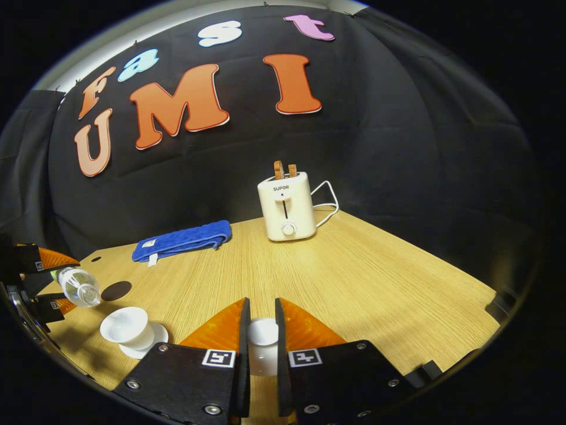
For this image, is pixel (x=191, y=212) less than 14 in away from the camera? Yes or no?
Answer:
No.
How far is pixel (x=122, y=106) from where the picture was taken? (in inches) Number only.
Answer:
16.3
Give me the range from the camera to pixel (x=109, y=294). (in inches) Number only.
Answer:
10.3
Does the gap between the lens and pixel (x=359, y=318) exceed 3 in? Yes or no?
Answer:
Yes.
